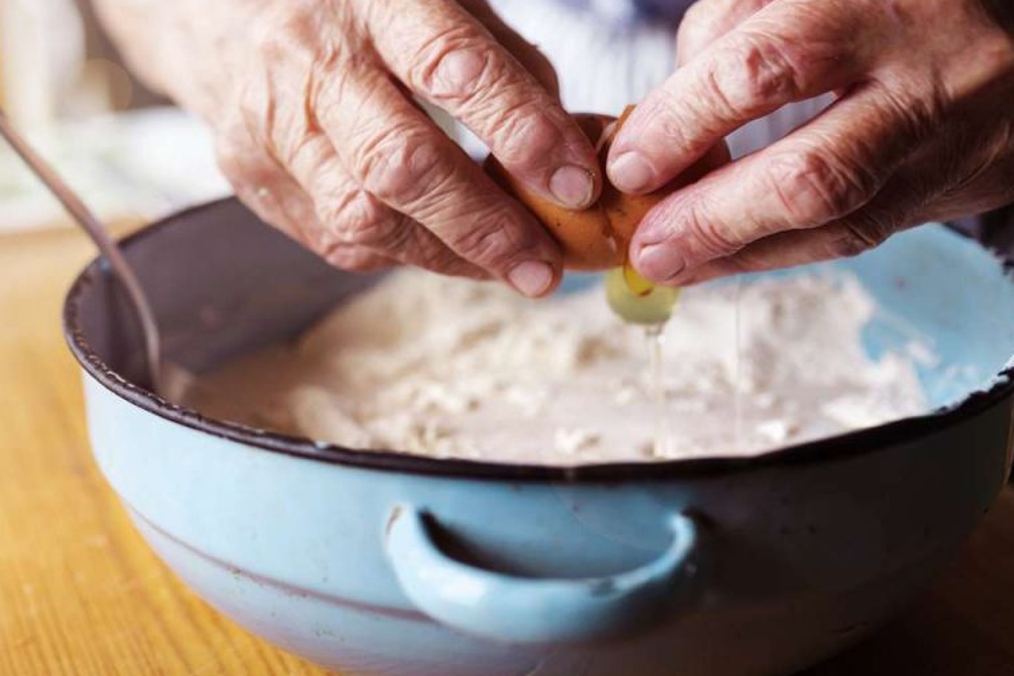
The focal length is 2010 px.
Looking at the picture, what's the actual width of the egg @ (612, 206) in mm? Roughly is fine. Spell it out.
forty-four millimetres

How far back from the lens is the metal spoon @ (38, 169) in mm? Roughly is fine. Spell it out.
six hundred thirty millimetres

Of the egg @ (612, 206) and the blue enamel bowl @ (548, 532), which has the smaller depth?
the blue enamel bowl

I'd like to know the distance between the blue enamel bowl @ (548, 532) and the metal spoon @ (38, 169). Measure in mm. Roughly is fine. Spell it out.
two hundred thirty-eight millimetres

